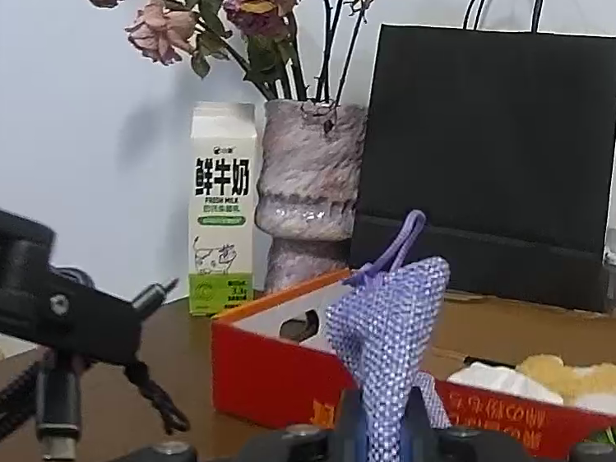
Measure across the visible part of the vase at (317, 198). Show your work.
Physical size ≈ 10.5 cm
Edges: (258, 192), (355, 202)
Size in pixels = √((355 − 258)² + (202 − 192)²) = 98 px
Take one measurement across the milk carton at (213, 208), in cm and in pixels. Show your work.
Physical size ≈ 6.9 cm
Edges: (189, 208), (253, 209)
Size in pixels = √((253 − 189)² + (209 − 208)²) = 64 px
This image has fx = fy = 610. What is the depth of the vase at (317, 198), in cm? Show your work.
Distance = focal length × physical size ÷ size in pixels = 610 × 10.5 ÷ 98 = 65.4 cm
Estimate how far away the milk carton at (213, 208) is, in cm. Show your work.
Distance = focal length × physical size ÷ size in pixels = 610 × 6.9 ÷ 64 = 65.8 cm
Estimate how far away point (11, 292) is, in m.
0.097
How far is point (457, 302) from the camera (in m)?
0.575
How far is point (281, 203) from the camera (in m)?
0.633
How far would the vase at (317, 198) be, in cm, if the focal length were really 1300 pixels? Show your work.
Distance = focal length × physical size ÷ size in pixels = 1300 × 10.5 ÷ 98 = 139.3 cm
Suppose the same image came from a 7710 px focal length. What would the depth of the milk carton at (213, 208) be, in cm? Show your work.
Distance = focal length × physical size ÷ size in pixels = 7710 × 6.9 ÷ 64 = 831.2 cm
